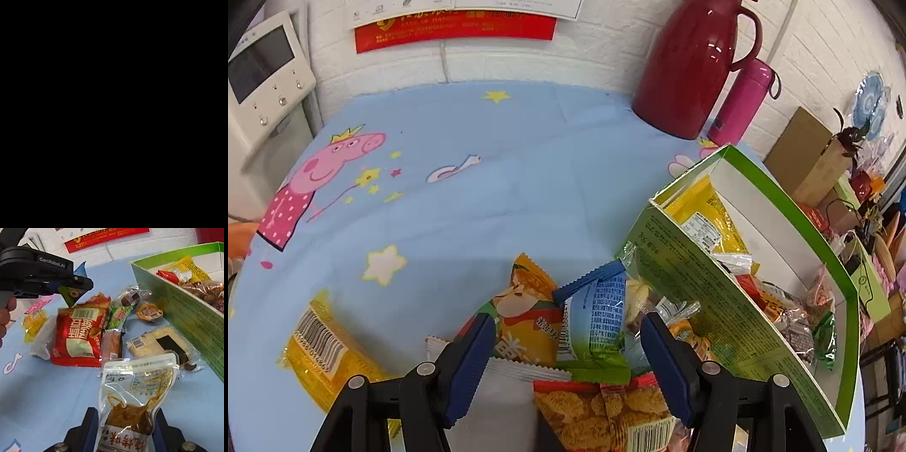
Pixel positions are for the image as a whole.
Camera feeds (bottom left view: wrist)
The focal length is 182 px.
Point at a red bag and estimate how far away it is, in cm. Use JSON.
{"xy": [78, 337], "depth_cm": 21.8}
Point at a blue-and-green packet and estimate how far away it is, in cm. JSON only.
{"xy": [72, 293], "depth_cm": 22.3}
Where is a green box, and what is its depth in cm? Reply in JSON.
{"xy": [213, 335], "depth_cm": 13.8}
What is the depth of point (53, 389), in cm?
22.3
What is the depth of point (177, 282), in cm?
22.1
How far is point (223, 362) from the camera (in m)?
0.14
